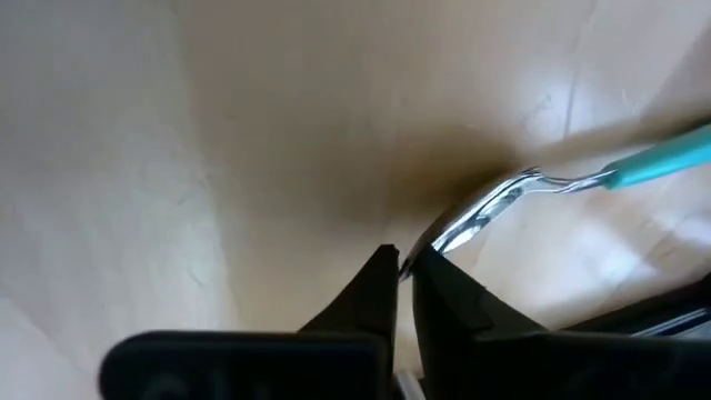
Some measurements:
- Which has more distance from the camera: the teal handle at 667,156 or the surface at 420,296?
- The teal handle at 667,156
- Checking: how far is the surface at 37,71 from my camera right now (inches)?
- 2.5 in
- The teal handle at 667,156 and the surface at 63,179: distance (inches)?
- 7.1 in
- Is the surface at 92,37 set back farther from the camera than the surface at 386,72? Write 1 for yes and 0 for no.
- 0
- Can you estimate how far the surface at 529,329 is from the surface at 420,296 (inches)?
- 1.0 in
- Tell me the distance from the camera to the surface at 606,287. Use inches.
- 8.9 in
